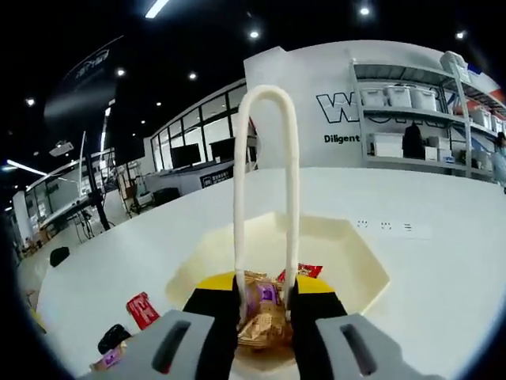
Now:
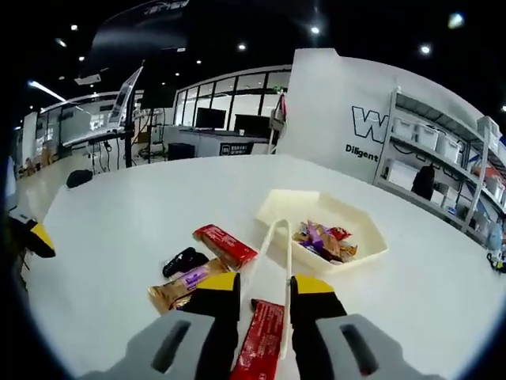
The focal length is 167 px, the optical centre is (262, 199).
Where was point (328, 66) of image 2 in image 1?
[280, 66]
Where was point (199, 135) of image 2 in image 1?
[178, 176]
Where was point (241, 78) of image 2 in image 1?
[204, 107]
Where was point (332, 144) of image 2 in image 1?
[310, 141]
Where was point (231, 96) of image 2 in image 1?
[200, 128]
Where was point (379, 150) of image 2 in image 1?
[358, 129]
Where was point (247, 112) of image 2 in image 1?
[219, 137]
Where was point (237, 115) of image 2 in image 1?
[211, 144]
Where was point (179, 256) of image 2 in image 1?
[109, 334]
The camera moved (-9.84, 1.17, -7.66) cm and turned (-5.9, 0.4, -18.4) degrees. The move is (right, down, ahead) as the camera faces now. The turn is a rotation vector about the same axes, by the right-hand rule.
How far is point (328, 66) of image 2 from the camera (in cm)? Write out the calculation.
Match in image 1: (280, 66)
Lens distortion: too large to triangulate
Estimated depth ≈ 183.0 cm
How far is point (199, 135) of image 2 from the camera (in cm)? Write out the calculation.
Match in image 1: (178, 176)
Lens distortion: too large to triangulate
Estimated depth ≈ 213.8 cm
